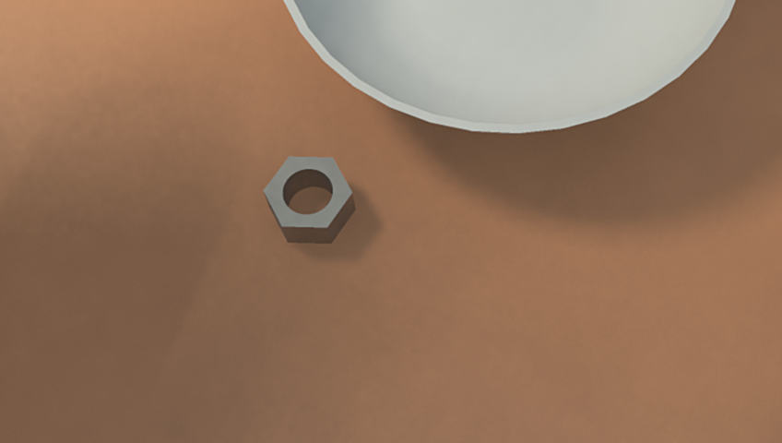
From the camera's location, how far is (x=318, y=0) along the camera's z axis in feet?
1.291

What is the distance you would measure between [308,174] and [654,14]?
13.3 centimetres

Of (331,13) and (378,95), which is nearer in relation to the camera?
(378,95)

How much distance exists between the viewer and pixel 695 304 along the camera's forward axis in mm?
365

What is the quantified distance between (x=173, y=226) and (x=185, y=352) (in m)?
0.045

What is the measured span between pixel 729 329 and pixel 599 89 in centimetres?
8.9

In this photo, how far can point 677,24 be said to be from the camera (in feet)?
1.265

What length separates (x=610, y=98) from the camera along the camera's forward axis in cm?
37.1

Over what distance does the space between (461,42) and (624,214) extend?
0.280ft

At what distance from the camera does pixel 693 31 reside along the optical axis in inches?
14.73

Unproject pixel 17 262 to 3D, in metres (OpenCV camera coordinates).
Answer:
(-0.127, 0.014, 0.385)

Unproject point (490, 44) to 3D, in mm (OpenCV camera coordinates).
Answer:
(35, -63, 405)

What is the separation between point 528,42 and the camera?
1.327 feet

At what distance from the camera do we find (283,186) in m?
0.376

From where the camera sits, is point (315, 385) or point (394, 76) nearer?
point (315, 385)

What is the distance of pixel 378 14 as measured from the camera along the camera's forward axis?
410 millimetres

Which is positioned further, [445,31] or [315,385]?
[445,31]
